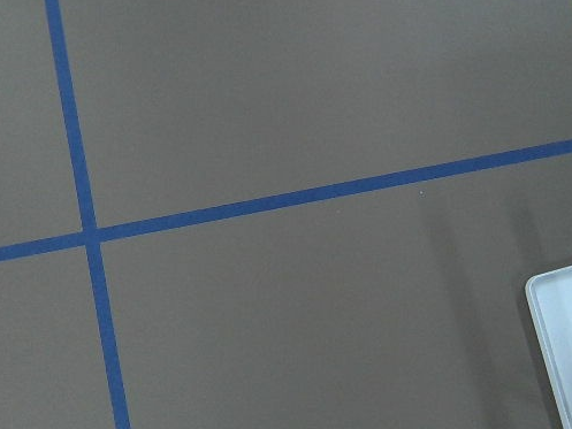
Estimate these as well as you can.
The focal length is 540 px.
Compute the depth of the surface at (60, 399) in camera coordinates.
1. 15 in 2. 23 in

1

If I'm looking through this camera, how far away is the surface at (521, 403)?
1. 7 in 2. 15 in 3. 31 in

2

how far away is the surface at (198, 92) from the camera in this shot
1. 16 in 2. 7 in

1

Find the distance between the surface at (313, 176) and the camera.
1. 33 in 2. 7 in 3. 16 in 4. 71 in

3

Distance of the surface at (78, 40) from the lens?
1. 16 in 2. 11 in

1

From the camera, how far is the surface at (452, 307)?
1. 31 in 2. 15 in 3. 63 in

2

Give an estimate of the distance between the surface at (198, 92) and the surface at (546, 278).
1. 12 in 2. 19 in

1

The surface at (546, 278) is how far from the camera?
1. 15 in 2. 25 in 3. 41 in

1

